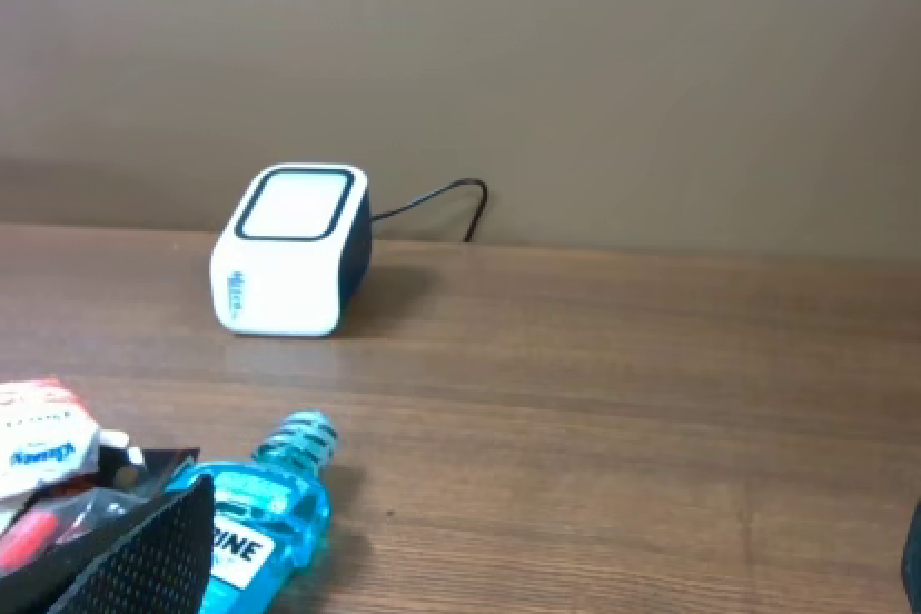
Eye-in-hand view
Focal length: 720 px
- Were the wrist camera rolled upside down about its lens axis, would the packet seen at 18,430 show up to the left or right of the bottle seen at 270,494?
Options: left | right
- right
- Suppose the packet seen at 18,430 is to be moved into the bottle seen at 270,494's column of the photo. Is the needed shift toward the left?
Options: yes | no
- no
